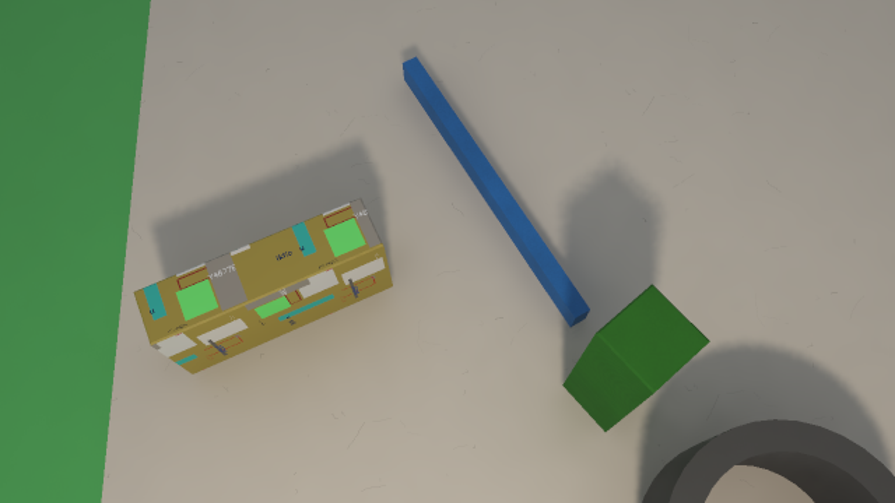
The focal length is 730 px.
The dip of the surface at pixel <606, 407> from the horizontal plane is 90°.
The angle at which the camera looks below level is 68°.
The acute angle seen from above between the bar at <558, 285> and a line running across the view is 60°.
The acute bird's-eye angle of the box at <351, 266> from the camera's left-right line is 25°.
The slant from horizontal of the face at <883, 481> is 0°.
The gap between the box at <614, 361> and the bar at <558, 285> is 1.7 cm.
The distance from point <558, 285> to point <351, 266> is 9.9 cm.
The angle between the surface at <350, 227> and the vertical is 90°.
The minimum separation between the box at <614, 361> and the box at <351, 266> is 9.5 cm.
